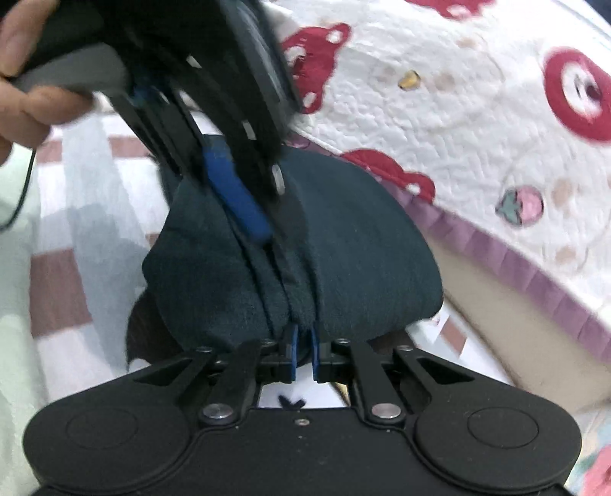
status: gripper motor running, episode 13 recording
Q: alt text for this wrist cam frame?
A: A black gripper holds a bunched dark cloth, with a white quilt with red bear designs behind it.
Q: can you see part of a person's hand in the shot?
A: Yes, some fingers are visible at the left edge.
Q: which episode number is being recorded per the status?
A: Episode 13 is being recorded.
Q: What's the distance from my viewpoint to the surface at column 132, row 294, in millimetres? No need to be exact. Tell me briefly.
A: Close to 174 mm.
Q: In this picture, how far from the camera is the surface at column 513, row 101, in millimetres? No need to be exact. Tell me briefly.
A: Looks like 289 mm.
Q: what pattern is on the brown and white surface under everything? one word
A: Checkered
Q: Any idea how far the quilt near column 477, row 99 is from the surface at column 355, row 475, in millimetres? No need to be exact. Tell me briefly.
A: ~492 mm
Q: In terms of depth, which comes first from the camera: the quilt near column 477, row 99 or the surface at column 355, row 475? Answer in a sentence.
A: The surface at column 355, row 475 is the nearer one.
